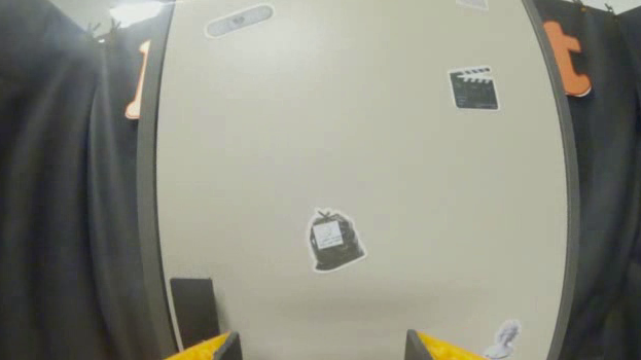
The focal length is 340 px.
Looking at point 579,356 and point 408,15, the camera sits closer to point 408,15.
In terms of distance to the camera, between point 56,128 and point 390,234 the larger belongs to point 56,128.
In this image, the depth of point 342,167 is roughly 22.7cm.
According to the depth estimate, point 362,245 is 22.2cm from the camera.
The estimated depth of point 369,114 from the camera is 23.2cm.
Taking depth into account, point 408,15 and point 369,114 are 11.1cm apart.
